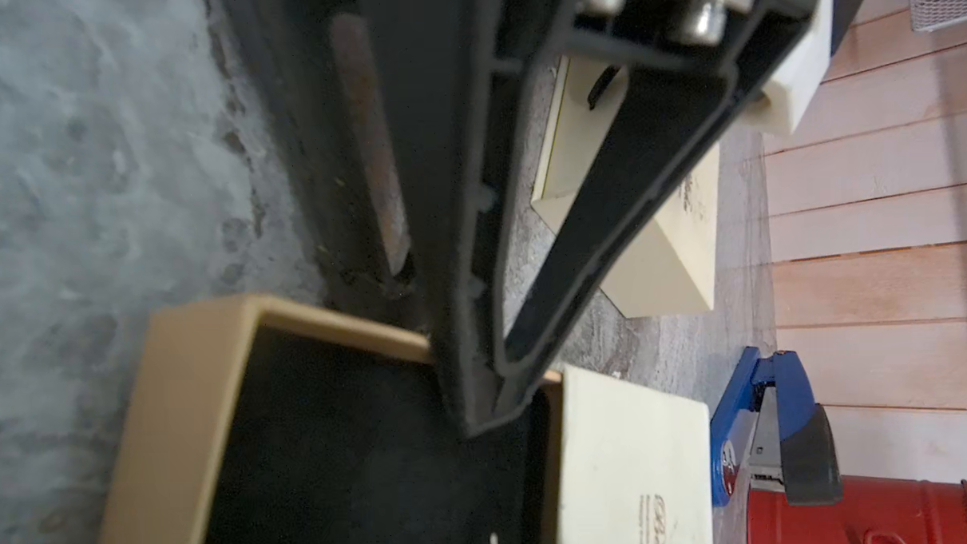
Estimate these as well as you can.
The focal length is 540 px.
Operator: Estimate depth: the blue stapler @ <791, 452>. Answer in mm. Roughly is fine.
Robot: Approximately 275 mm.
